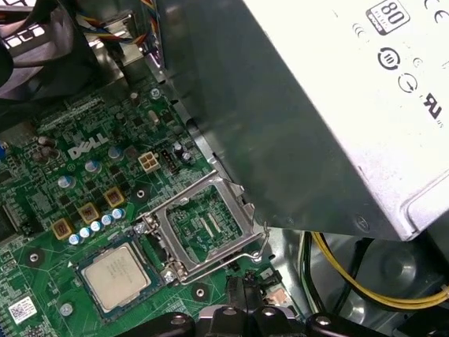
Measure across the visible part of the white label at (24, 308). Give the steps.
Physical span ≈ 1.4 cm
Edges: (12, 316), (33, 303)
Span in the image = sqrt((33 - 12)^2 + (316 - 303)^2) = 25 px
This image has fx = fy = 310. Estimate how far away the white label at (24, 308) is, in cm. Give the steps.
Depth = focal length * physical span / span in the image = 310 * 1.4 / 25 = 17.4 cm
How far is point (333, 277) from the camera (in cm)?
22.4
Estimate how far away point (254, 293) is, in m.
0.128
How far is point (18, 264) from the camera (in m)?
0.191
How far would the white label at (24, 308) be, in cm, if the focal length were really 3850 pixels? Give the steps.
Depth = focal length * physical span / span in the image = 3850 * 1.4 / 25 = 215.6 cm
